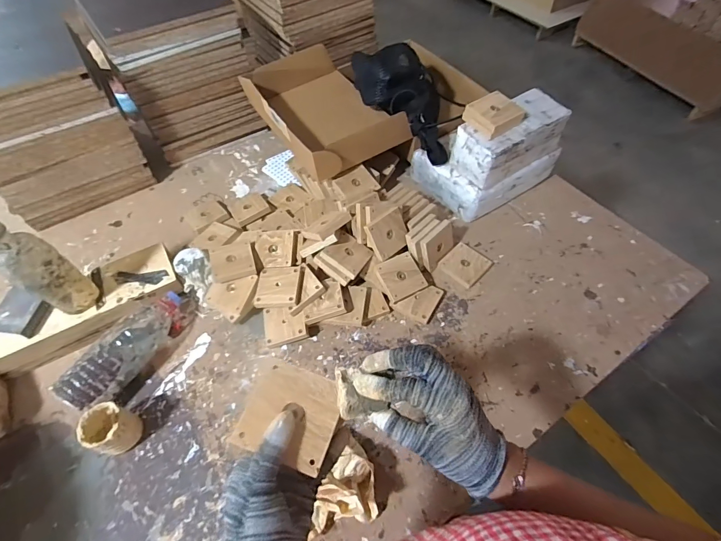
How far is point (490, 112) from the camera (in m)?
0.732
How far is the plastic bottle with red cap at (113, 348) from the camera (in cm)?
66.8
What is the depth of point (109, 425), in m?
0.558
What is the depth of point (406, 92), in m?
0.831
